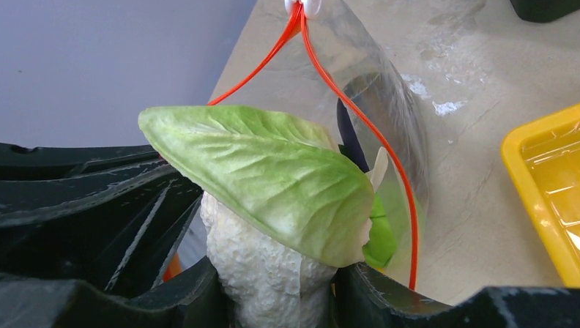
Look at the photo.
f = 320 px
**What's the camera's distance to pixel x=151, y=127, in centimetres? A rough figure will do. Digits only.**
9

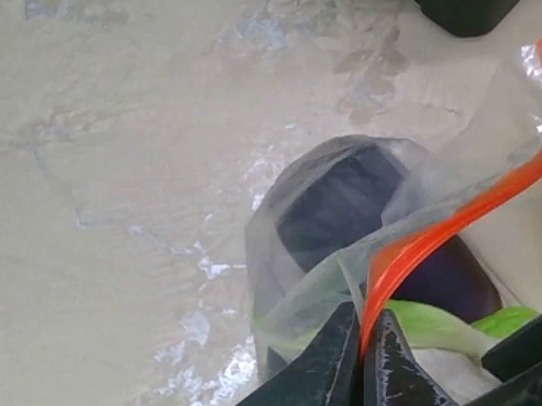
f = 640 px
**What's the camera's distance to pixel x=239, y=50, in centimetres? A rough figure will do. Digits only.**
43

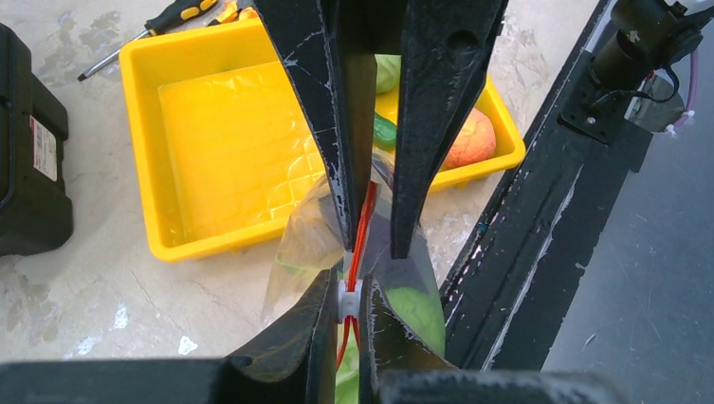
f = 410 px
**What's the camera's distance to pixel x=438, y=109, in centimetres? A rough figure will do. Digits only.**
11

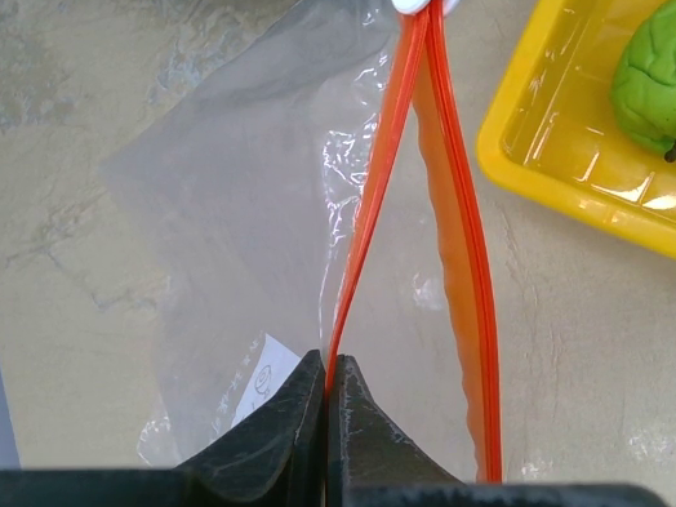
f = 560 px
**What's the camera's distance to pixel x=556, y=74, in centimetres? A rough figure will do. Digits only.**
27

